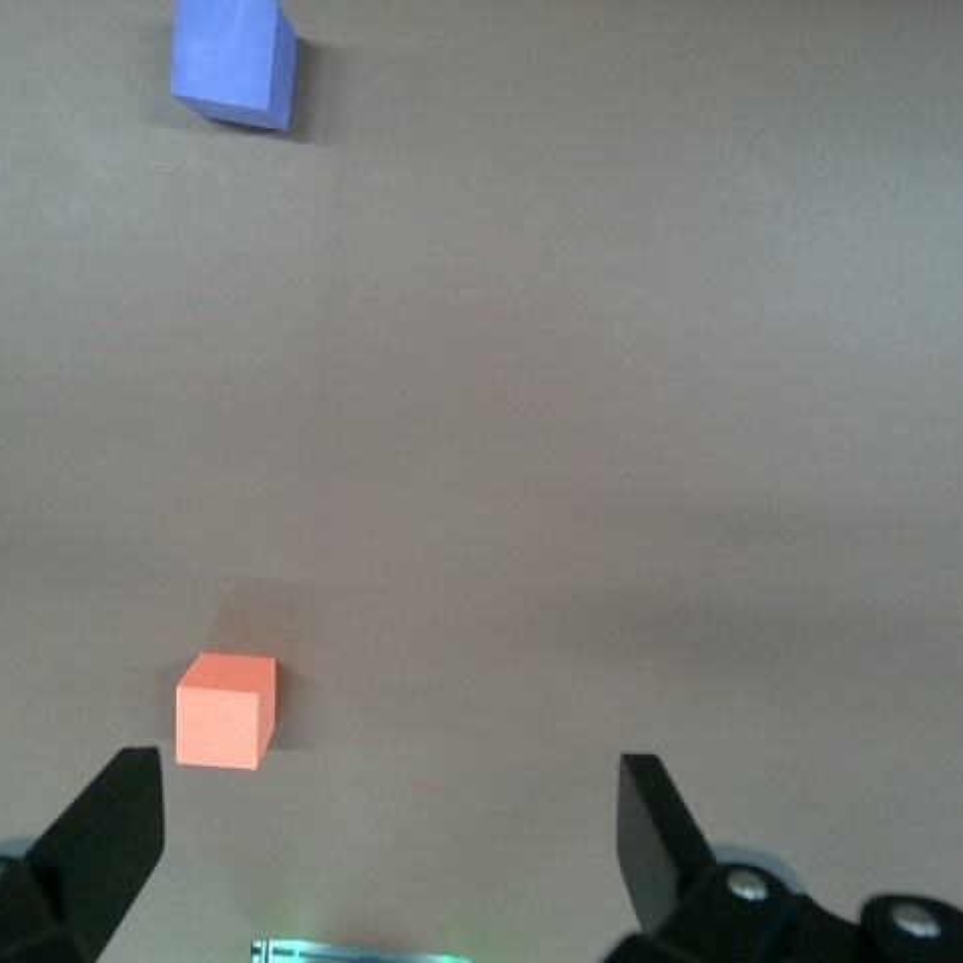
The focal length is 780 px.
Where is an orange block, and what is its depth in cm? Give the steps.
Location: (225, 711)
Edge pixels: (223, 767), (227, 654)
Apparent size = √((227 − 223)² + (767 − 654)²) = 113 px
Actual size ≈ 8.4 cm
Depth = focal length × actual size / apparent size = 780 × 8.4 / 113 = 58.0 cm
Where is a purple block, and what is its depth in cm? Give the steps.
Location: (233, 61)
Edge pixels: (171, 66), (295, 66)
Apparent size = 295 − 171 = 124 px
Actual size ≈ 7.8 cm
Depth = focal length × actual size / apparent size = 780 × 7.8 / 124 = 49.1 cm
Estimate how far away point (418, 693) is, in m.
0.62
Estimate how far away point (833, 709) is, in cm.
62.7
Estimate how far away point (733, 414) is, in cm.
57.1
